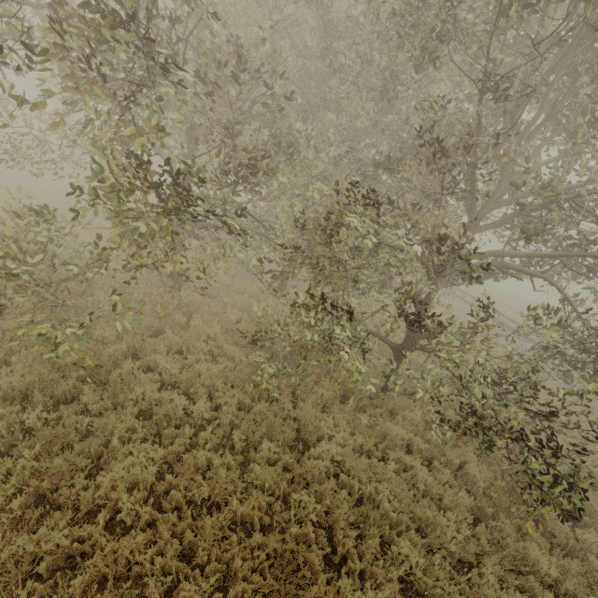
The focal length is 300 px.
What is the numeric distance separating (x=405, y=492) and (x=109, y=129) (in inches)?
297

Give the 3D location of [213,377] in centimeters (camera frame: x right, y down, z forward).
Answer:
(-202, 184, 705)

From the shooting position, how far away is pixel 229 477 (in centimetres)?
509

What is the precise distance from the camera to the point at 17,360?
20.1 feet

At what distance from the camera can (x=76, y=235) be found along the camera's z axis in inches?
279

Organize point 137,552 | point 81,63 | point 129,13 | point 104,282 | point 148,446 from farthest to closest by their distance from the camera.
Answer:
point 104,282, point 148,446, point 137,552, point 81,63, point 129,13

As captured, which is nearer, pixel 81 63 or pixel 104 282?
pixel 81 63

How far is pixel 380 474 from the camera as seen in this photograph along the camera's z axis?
5.95 m

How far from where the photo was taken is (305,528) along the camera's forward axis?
4.86 meters

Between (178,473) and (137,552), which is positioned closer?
(137,552)

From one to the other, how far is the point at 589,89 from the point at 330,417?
773 cm

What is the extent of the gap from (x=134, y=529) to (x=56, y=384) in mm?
3724

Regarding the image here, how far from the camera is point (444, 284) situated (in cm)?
736

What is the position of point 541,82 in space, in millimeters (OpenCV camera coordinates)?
(4387, -3914, 5410)

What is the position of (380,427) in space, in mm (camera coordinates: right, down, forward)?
(1895, 2978, 6930)

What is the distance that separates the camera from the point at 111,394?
6.09 m

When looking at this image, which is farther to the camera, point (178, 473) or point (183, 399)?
point (183, 399)

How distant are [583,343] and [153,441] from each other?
29.3ft

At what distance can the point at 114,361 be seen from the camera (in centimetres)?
700

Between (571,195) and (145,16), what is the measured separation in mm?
7763

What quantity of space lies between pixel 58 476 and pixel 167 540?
6.33 ft

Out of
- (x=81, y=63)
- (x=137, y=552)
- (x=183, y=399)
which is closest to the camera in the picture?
(x=81, y=63)

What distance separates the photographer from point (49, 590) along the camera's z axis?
3621mm
